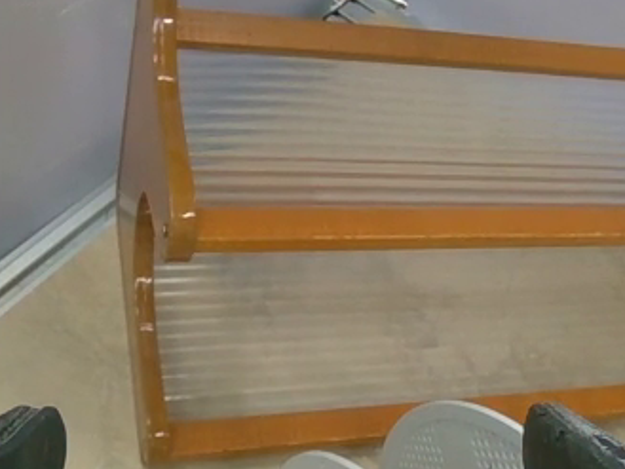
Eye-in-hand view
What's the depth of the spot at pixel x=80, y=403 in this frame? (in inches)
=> 17.8
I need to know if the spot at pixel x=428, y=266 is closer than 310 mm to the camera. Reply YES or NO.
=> NO
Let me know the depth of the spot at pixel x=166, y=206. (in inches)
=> 13.3
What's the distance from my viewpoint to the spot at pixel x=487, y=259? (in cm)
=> 59.0
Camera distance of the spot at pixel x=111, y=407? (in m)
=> 0.454
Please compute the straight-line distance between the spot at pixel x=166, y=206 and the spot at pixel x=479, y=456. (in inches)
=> 6.4
